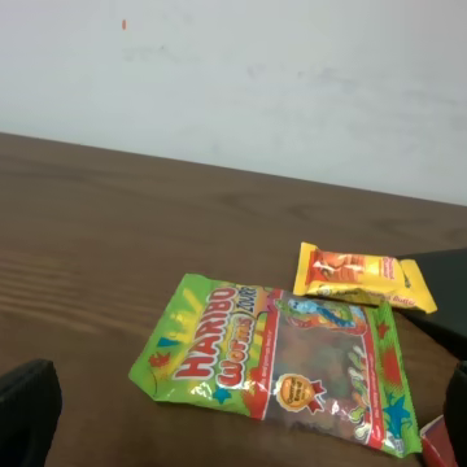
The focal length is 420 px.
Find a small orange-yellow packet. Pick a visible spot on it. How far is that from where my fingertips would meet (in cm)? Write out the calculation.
Where the fingertips would meet: at (245, 383), depth ≈ 9.5 cm
Small orange-yellow packet: at (366, 279), depth ≈ 37.8 cm
Ahead = object depth - fingertip depth = 37.8 - 9.5 = 28.3 cm
Right of the fingertips ≈ 10.5 cm
Down from the fingertips ≈ 0.7 cm
Straight-line distance = sqrt(ahead^2 + right^2 + down^2) = sqrt(28.3^2 + 10.5^2 + 0.7^2) = 30.2 cm
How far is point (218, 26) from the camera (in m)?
0.521
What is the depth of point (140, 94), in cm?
57.1
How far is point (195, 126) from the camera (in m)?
0.589
